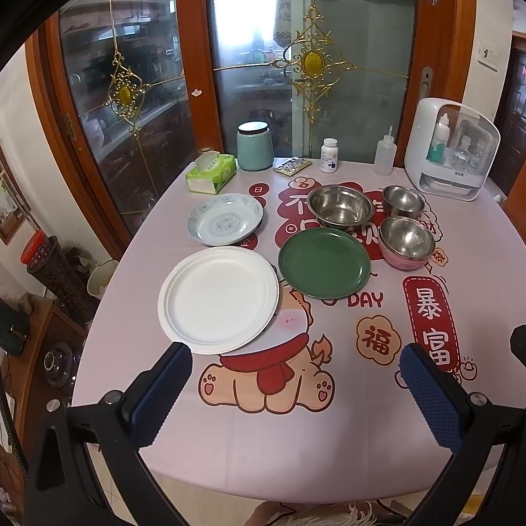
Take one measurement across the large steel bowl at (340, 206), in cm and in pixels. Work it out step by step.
Physical size: about 15.1 cm
Edges: (306, 200), (372, 214)
Size in pixels = sqrt((372 - 306)^2 + (214 - 200)^2) = 67 px
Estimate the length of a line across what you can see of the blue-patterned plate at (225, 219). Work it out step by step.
Physical size: about 17.4 cm
Edges: (191, 236), (258, 202)
Size in pixels = sqrt((258 - 191)^2 + (236 - 202)^2) = 75 px
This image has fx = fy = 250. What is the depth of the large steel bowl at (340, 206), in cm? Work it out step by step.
Depth = focal length * physical size / size in pixels = 250 * 15.1 / 67 = 56.3 cm
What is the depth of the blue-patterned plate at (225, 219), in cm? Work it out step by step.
Depth = focal length * physical size / size in pixels = 250 * 17.4 / 75 = 58.0 cm
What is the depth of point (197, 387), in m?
0.340
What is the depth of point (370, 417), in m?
0.312
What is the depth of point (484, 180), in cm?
56.3
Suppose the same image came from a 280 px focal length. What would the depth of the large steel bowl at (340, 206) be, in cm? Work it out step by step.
Depth = focal length * physical size / size in pixels = 280 * 15.1 / 67 = 63.1 cm
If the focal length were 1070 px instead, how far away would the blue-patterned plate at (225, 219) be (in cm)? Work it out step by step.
Depth = focal length * physical size / size in pixels = 1070 * 17.4 / 75 = 248.2 cm
